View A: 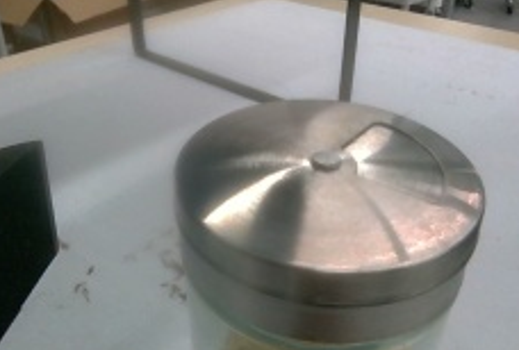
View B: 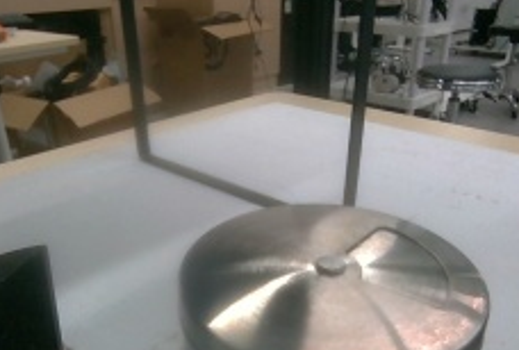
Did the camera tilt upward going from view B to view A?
No
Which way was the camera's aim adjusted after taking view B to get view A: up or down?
Down
